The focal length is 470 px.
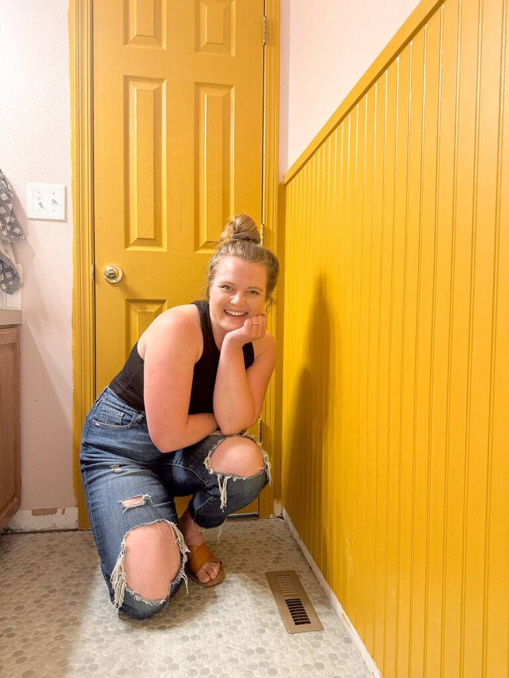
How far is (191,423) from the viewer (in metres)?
1.40

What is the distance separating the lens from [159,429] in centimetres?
133

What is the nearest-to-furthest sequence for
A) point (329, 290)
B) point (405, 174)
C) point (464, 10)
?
point (464, 10) < point (405, 174) < point (329, 290)

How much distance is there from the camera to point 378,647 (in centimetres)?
100

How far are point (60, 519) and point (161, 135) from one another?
152 centimetres

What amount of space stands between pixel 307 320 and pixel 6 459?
1.13 meters

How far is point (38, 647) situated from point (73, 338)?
100 cm

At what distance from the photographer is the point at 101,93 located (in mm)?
1748

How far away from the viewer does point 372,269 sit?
104 centimetres

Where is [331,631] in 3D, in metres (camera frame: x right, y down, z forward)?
(0.20, 0.74, 1.20)

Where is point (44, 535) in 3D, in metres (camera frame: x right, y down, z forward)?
(-0.78, 0.73, 1.77)

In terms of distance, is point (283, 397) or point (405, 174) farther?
point (283, 397)

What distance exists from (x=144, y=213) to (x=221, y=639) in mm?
1409

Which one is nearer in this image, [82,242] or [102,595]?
[102,595]

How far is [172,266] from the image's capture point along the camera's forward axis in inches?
71.7

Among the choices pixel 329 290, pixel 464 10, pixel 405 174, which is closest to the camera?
pixel 464 10

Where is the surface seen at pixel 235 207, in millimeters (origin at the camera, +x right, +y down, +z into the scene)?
(-74, -517, 1864)

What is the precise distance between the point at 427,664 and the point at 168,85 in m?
1.90

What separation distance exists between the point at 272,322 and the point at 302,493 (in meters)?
0.65

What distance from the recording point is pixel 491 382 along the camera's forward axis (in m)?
0.65

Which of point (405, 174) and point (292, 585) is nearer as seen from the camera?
point (405, 174)

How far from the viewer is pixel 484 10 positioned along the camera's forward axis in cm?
65

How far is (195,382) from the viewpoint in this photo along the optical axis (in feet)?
4.74
